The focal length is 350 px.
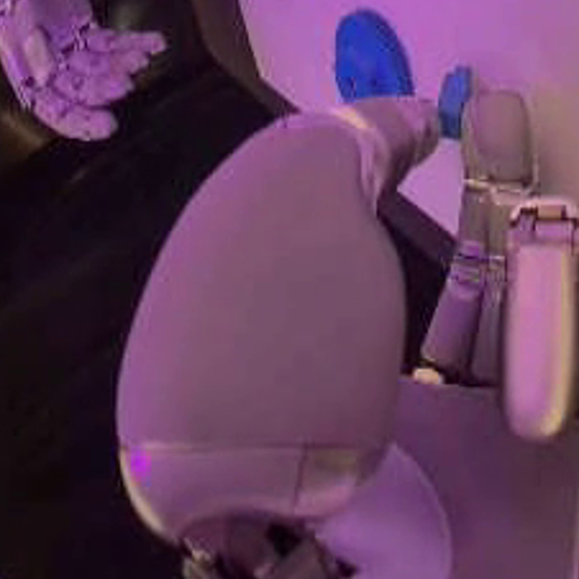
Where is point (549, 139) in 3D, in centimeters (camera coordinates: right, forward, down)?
(9.9, 10.1, -4.3)

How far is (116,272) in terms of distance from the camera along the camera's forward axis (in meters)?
0.954

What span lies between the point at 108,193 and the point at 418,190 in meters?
1.195

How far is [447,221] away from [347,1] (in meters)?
0.128

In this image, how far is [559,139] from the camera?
9.7cm

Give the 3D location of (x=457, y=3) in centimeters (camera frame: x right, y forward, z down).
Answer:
(6.4, 10.5, -9.1)

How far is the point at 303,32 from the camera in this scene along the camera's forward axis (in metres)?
0.241

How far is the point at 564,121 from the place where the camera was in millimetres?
91

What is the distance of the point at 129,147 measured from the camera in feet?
4.014

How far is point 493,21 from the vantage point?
0.095m

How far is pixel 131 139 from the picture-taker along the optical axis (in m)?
1.237

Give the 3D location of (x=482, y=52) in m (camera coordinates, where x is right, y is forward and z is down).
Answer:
(0.075, 0.108, -0.075)

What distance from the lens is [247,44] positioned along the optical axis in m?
0.393

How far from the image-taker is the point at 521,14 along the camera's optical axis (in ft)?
0.271

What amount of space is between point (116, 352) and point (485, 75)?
35.49 inches

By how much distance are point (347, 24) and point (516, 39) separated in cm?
10.2

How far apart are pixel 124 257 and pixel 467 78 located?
1018 millimetres
